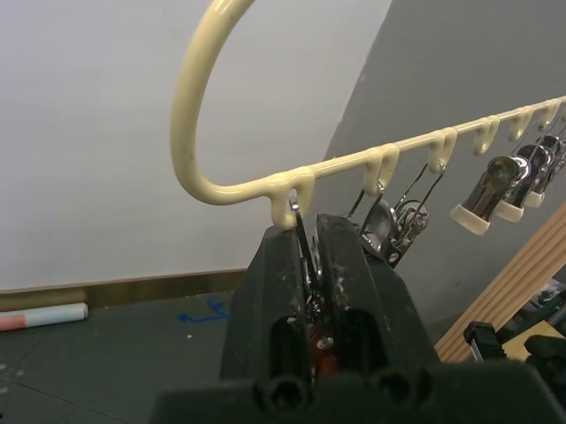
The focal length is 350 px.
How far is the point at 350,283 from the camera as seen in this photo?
69 mm

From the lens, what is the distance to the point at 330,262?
7.4 centimetres

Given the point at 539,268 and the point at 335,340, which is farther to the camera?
the point at 539,268

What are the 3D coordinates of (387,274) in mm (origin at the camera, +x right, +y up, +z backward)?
(21, -13, -73)

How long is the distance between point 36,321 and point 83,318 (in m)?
0.112

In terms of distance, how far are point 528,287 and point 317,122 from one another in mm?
637

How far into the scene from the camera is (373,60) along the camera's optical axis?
2.939 feet

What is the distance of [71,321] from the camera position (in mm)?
940

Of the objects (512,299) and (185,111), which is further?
(512,299)

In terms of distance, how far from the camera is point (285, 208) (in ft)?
0.290

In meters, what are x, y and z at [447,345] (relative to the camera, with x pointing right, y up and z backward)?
(0.253, -0.218, -0.555)

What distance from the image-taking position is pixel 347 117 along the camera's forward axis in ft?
3.157

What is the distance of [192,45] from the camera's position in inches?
2.74

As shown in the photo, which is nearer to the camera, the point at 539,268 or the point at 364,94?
the point at 539,268

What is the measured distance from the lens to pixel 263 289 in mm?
70

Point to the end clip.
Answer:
(303,257)

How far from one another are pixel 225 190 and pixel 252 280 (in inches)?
0.93

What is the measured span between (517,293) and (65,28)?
32.41 inches
